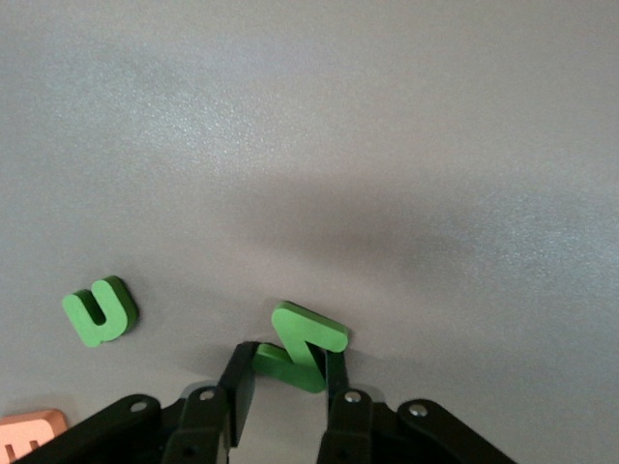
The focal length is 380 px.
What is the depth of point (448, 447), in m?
0.093
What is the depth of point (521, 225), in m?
0.145
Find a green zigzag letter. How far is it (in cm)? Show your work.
Location: (300, 328)
Endpoints: (287, 382), (316, 314)
Apparent size = sqrt((316 - 287)^2 + (382 - 314)^2) = 74 px
Real size ≈ 3.0 cm
Depth = focal length * real size / apparent size = 380 * 3.0 / 74 = 15.4 cm
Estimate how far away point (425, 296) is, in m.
0.151
